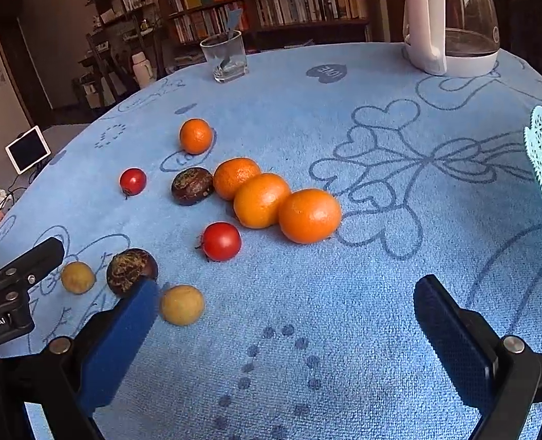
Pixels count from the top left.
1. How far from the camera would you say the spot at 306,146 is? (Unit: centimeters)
I'd estimate 29.9 centimeters.
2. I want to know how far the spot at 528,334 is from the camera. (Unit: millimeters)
Maybe 123 millimeters.
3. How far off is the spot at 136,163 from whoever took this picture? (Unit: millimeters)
357 millimeters.
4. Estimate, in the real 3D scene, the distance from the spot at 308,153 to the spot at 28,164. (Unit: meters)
1.632 meters
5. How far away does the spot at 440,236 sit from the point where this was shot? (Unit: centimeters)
The camera is 18.9 centimeters from the spot at 440,236.
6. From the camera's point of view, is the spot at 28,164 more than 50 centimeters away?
Yes
